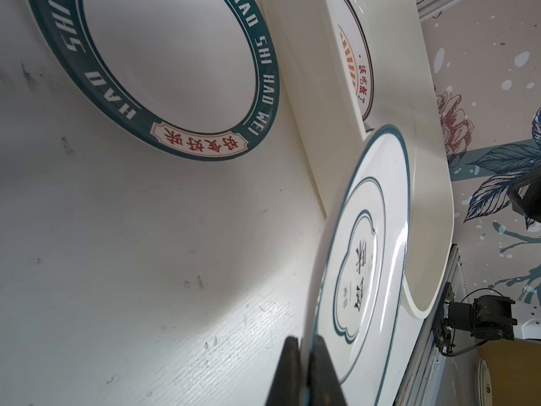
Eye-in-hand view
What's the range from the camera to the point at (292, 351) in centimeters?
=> Approx. 8.3 cm.
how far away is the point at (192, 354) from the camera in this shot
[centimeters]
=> Approx. 19.9 cm.
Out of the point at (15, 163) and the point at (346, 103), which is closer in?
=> The point at (15, 163).
